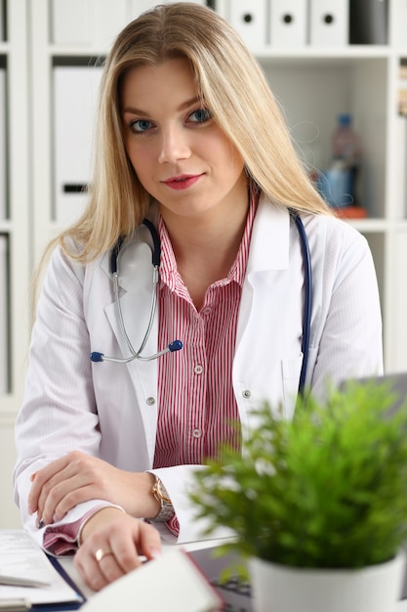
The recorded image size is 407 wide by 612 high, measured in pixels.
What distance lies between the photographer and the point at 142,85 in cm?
137

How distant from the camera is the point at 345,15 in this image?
7.77ft

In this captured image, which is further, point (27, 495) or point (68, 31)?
point (68, 31)

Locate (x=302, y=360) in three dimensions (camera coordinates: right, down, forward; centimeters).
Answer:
(16, 9, 140)

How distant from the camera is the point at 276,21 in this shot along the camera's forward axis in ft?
7.75

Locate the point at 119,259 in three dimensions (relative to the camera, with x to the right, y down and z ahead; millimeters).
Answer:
(-143, -79, 1492)

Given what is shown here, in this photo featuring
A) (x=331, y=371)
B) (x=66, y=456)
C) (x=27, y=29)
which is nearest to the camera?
(x=66, y=456)

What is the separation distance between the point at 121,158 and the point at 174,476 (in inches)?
22.6

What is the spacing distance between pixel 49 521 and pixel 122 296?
0.46 metres

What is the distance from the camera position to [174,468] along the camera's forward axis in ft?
3.90

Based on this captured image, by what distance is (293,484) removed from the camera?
0.57 meters

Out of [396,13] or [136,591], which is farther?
[396,13]

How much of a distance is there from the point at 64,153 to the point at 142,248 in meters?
0.94

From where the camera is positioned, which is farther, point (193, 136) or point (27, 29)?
point (27, 29)

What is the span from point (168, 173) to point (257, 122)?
0.17m

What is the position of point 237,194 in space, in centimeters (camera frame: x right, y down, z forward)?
(6, -19, 151)

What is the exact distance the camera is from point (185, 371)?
1404 millimetres

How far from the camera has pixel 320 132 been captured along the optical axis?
267 cm

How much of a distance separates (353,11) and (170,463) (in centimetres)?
155

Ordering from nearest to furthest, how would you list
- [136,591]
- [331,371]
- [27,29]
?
[136,591] < [331,371] < [27,29]

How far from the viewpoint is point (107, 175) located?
149cm

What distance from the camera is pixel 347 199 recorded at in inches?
98.3

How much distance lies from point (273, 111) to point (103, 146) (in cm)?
29
